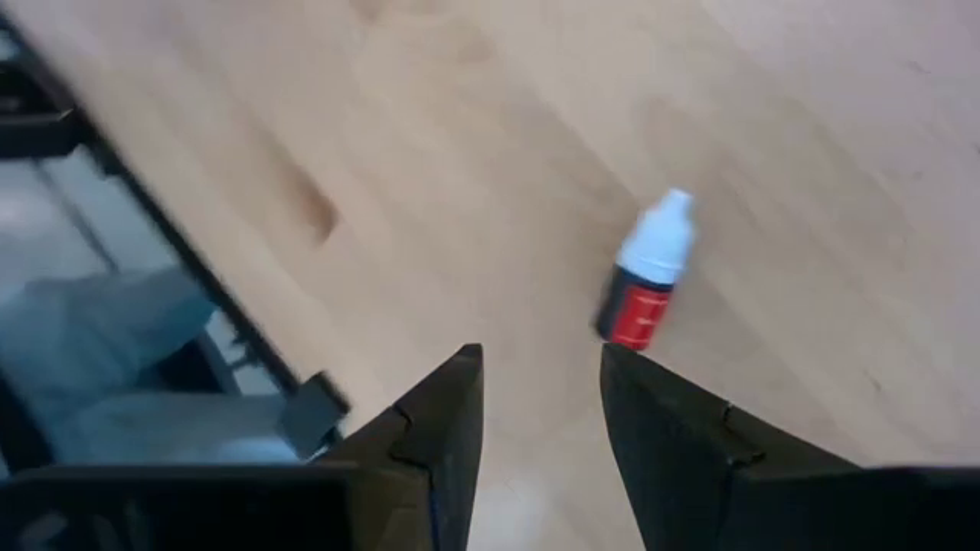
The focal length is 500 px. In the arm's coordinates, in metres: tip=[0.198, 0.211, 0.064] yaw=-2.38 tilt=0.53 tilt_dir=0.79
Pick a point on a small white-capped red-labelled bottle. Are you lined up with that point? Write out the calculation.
Small white-capped red-labelled bottle: at (643, 288)
Where the gripper would land: (609, 288)
Offset right in the picture ≈ 0.011 m
Offset up in the picture ≈ 0.002 m
Picture right, in the arm's axes = (cos(yaw), sin(yaw)) = (cos(-2.38), sin(-2.38)) = (-0.724, -0.690)
Picture up, in the arm's axes = (-sin(yaw), cos(yaw)) = (0.690, -0.724)
Move = offset right × picture right + offset up × picture up = 0.011 × (-0.724, -0.690) + 0.002 × (0.690, -0.724) = (-0.007, -0.009) m
Goal = tip + move = (0.198, 0.211) + (-0.007, -0.009) = (0.191, 0.202) m
Length of the move = √((-0.007)² + (-0.009)²) = 0.011 m
Lined up (within 0.02 m)? 0.011 < 0.02, so yes
